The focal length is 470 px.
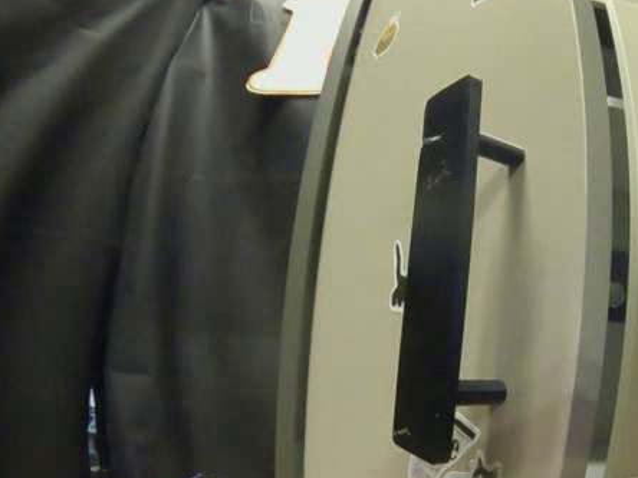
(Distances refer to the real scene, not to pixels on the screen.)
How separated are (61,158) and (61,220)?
0.104 metres

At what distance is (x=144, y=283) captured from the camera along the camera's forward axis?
0.743 metres

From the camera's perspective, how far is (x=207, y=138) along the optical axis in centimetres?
84.6

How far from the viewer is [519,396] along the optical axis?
0.141 m

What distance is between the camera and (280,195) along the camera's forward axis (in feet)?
2.634

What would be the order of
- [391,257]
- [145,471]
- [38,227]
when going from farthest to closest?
1. [145,471]
2. [38,227]
3. [391,257]

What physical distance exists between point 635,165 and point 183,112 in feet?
2.544

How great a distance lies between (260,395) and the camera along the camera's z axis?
737 mm

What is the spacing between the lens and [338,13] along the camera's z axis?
32.75 inches

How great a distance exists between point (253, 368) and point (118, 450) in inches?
11.66

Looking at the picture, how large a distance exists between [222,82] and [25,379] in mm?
684

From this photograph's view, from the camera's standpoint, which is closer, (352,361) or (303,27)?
(352,361)

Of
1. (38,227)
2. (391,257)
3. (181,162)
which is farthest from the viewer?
(181,162)

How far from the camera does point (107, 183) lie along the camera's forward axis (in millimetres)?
708

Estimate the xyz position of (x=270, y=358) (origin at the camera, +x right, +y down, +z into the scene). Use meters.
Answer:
(-0.086, 0.223, 0.750)

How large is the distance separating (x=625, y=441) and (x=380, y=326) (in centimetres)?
22.4

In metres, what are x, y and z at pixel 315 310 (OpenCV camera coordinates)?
(-0.003, 0.062, 0.352)

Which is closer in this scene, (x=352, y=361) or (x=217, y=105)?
(x=352, y=361)

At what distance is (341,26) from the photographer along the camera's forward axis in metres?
0.440

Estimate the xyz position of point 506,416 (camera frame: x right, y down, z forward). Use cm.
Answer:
(6.7, 7.2, 14.3)

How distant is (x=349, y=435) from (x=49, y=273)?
53.9 cm

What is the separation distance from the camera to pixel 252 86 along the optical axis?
0.825 metres

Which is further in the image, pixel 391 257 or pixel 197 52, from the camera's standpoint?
pixel 197 52
